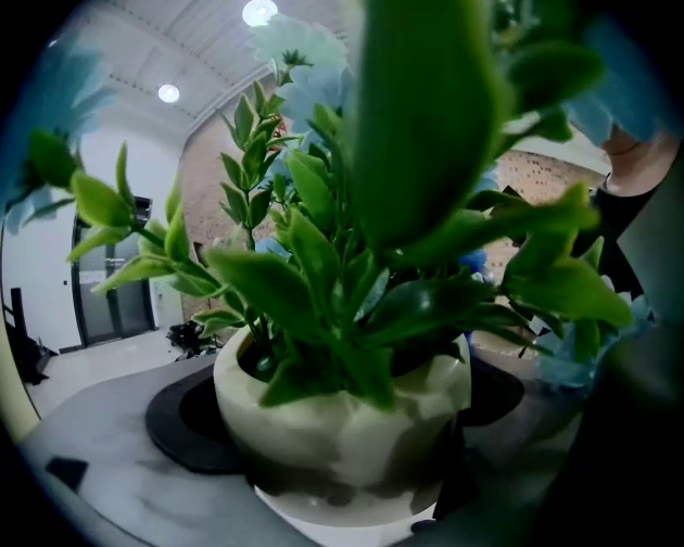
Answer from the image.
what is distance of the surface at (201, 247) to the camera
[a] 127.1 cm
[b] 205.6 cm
[b] 205.6 cm
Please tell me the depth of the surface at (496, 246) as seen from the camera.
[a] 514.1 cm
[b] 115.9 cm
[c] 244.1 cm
[b] 115.9 cm
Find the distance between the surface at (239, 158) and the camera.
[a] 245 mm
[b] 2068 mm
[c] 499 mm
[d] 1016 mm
[b] 2068 mm
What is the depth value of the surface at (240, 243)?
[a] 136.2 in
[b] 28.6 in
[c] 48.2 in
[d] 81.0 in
[d] 81.0 in
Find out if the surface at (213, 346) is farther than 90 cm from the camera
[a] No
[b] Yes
[b] Yes
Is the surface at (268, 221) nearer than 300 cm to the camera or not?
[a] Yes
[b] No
[a] Yes
